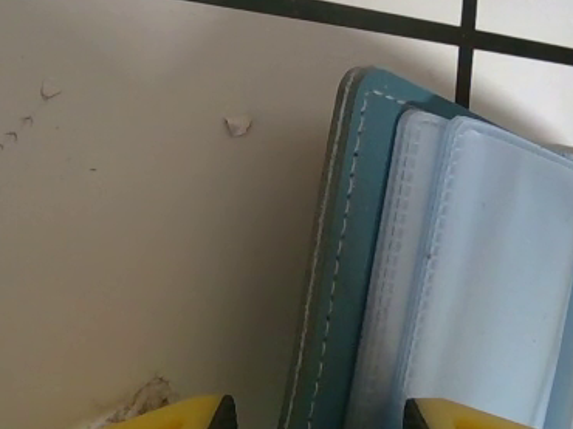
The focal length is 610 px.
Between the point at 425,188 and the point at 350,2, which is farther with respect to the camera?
the point at 350,2

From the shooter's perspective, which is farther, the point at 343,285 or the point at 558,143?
the point at 558,143

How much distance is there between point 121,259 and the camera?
0.327 feet

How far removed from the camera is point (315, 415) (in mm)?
87

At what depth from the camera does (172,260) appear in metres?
0.103

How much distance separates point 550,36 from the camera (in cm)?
13.4

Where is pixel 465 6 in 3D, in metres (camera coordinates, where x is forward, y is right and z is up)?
(0.123, 0.037, 0.042)

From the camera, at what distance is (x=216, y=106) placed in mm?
103

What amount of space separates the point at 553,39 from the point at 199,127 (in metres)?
0.085

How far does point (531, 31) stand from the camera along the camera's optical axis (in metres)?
0.131

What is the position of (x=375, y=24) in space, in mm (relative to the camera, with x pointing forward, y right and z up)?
(114, 17, 36)

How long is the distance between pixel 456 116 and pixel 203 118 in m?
0.041

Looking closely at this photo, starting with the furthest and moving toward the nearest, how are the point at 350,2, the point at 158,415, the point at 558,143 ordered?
the point at 558,143
the point at 350,2
the point at 158,415

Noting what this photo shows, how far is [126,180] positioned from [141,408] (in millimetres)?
38

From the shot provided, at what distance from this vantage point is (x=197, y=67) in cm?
10.1

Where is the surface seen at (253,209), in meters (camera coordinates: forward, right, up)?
(0.108, -0.006, 0.001)

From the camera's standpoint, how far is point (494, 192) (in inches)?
3.81

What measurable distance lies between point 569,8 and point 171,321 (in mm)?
110

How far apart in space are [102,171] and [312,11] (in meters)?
0.046

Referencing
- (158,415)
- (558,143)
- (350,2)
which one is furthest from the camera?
(558,143)

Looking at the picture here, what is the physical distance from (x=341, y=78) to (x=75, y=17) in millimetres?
47

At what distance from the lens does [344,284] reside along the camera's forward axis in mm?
86

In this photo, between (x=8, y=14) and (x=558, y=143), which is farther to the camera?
(x=558, y=143)
